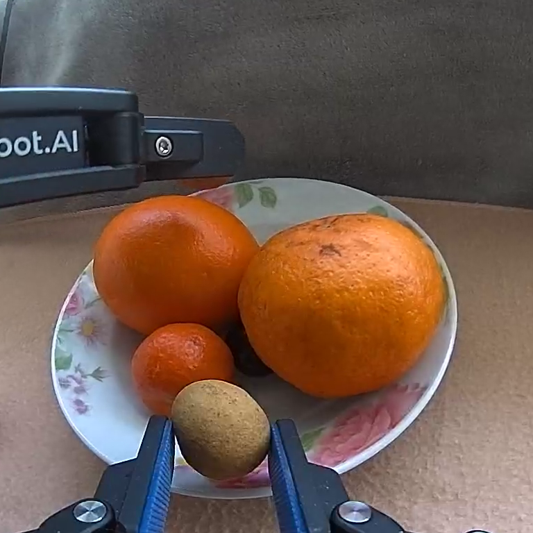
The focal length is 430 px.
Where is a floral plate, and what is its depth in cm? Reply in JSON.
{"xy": [343, 434], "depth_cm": 13.6}
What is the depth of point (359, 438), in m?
0.13
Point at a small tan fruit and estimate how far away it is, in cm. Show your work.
Position in the image: (223, 434)
Edge pixels: (210, 380), (234, 477)
Apparent size = sqrt((234 - 210)^2 + (477 - 380)^2) = 100 px
True size ≈ 2.8 cm
Distance from the camera = focal length * true size / apparent size = 430 * 2.8 / 100 = 12.0 cm
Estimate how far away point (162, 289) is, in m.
0.17
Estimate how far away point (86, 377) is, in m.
0.18
